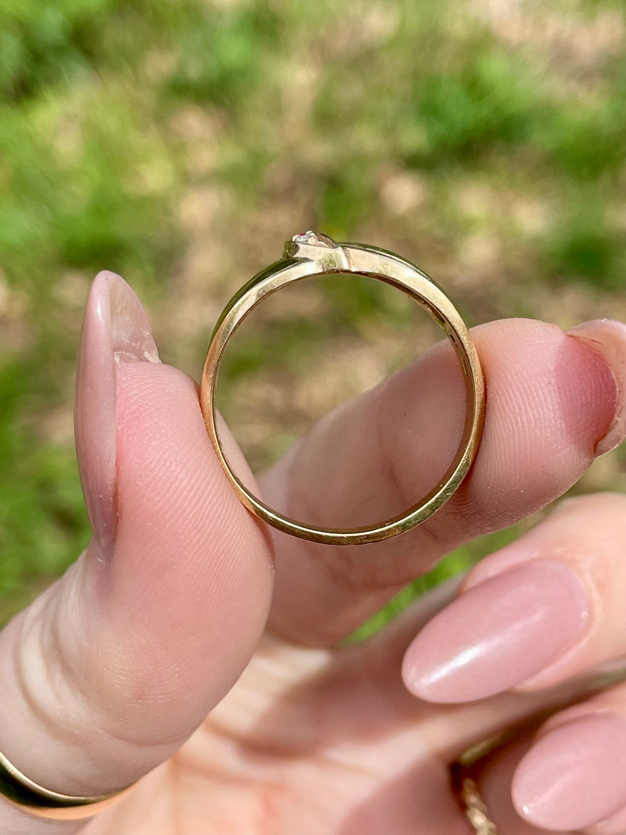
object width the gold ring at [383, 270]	2cm.
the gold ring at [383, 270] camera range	8cm.
